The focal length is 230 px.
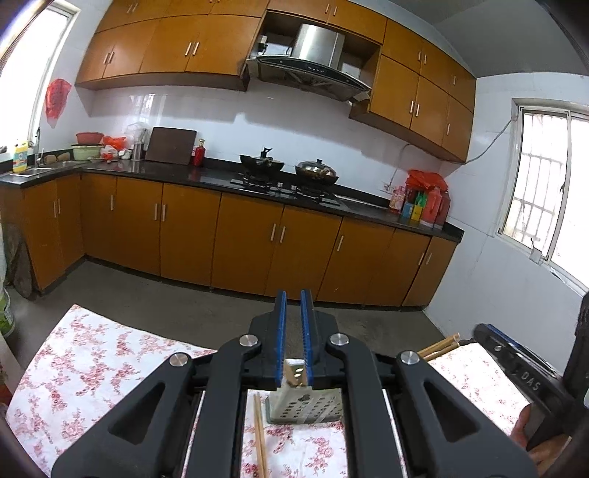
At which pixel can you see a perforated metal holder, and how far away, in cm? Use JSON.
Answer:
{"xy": [302, 408], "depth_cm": 25.4}

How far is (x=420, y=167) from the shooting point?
1913 mm

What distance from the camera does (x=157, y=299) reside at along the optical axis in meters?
1.264

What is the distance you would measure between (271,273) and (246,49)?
60.78 inches

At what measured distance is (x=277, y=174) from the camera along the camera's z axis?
165.3 centimetres

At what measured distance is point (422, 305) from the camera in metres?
1.826

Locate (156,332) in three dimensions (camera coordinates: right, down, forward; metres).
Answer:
(-0.766, 0.524, 1.019)

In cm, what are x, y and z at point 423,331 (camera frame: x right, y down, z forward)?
(110.2, 79.1, 159.2)

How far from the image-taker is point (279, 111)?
63.55 inches

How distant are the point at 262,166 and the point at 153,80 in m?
1.219

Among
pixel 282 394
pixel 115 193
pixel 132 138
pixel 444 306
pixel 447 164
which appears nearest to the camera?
pixel 282 394

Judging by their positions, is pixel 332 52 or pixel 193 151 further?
pixel 193 151

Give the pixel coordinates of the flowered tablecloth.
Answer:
(92, 368)

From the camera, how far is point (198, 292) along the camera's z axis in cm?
147.9

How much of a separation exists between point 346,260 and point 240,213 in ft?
2.517

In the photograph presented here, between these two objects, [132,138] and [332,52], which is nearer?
[332,52]

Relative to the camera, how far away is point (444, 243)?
62.77 inches

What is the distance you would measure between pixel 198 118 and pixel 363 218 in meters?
1.498

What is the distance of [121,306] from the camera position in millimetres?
1062
